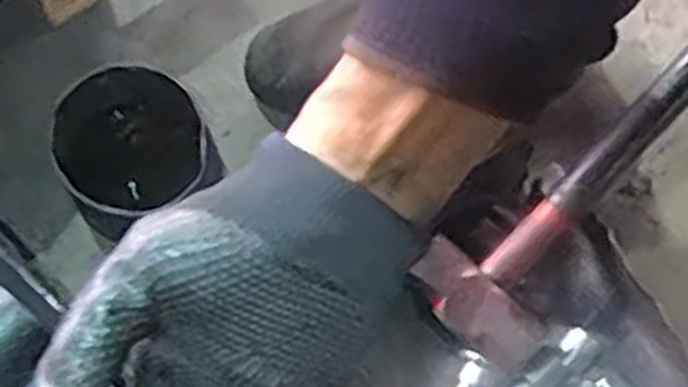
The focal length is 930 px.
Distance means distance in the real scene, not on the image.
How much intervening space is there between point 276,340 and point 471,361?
310 millimetres

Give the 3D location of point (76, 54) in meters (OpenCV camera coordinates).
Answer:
(-0.214, -0.111, 0.740)

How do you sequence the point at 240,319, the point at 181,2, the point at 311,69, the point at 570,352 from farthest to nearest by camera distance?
1. the point at 181,2
2. the point at 311,69
3. the point at 570,352
4. the point at 240,319

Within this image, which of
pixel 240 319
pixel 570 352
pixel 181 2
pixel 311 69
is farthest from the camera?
pixel 181 2

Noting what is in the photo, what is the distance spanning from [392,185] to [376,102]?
3.0 centimetres

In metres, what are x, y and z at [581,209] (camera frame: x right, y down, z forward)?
(0.158, 0.011, 0.629)

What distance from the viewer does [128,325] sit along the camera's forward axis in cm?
31.8

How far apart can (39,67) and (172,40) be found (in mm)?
107

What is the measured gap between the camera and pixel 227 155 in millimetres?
718

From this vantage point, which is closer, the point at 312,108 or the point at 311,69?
the point at 312,108

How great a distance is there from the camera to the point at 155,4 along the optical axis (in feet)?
2.505

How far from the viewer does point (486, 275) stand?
0.622 m

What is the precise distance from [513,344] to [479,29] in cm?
33.5

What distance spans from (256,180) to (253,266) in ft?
0.100

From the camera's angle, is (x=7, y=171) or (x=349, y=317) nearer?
(x=349, y=317)

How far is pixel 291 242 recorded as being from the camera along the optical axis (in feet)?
1.036

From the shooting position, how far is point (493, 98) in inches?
12.94

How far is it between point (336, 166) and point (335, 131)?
0.012 meters

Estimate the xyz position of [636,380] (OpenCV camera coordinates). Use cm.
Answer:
(19.4, 12.3, 63.1)

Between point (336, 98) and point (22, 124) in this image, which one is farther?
point (22, 124)

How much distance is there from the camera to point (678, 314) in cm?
66.3

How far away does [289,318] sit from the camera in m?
0.329

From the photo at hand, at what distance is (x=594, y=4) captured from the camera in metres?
0.321
